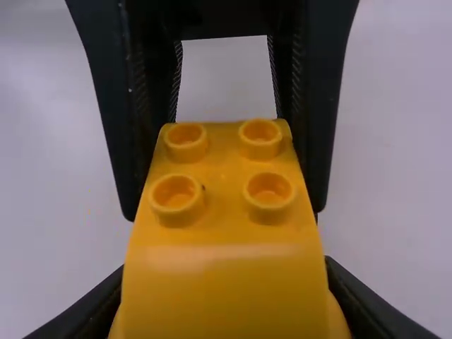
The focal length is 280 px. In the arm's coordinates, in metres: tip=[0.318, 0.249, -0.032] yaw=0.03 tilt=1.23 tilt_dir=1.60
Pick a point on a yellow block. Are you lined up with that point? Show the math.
Yellow block: at (224, 263)
Spot straight below the gripper: (228, 274)
Offset right in the picture ≈ -0.001 m
Offset up in the picture ≈ -0.019 m, ignoring height (the point only appears above the landing spot because of the viewpoint)
Picture right, in the arm's axes = (cos(yaw), sin(yaw)) = (cos(0.03), sin(0.03)) = (1.000, 0.030)
Picture up, in the arm's axes = (-sin(yaw), cos(yaw)) = (-0.030, 1.000)
Move = offset right × picture right + offset up × picture up = -0.001 × (1.000, 0.030) + (-0.019) × (-0.030, 1.000) = (0.000, -0.019) m
Target = tip + move = (0.318, 0.249) + (0.000, -0.019) = (0.318, 0.230) m
Length of the move = √(0.000² + (-0.019)²) = 0.019 m
Lined up (within 0.02 m)? 0.019 < 0.02, so yes
